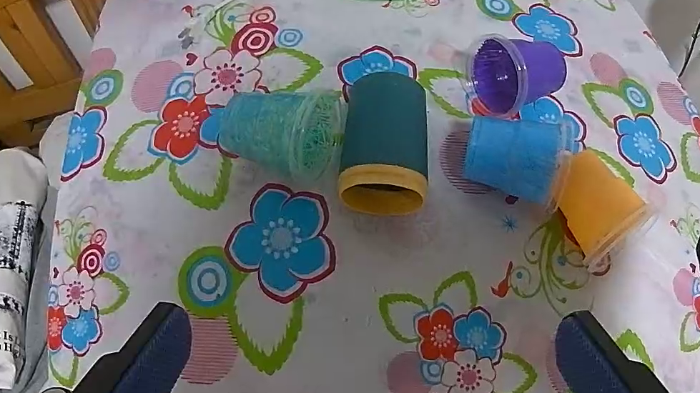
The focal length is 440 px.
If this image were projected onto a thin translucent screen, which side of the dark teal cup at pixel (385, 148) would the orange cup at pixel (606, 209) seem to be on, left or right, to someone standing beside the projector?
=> right
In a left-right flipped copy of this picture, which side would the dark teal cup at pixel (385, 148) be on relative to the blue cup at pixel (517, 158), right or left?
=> right
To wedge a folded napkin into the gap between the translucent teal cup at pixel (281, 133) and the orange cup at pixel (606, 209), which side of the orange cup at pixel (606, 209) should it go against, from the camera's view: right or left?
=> left
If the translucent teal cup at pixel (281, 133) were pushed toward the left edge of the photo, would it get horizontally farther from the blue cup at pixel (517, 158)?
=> yes
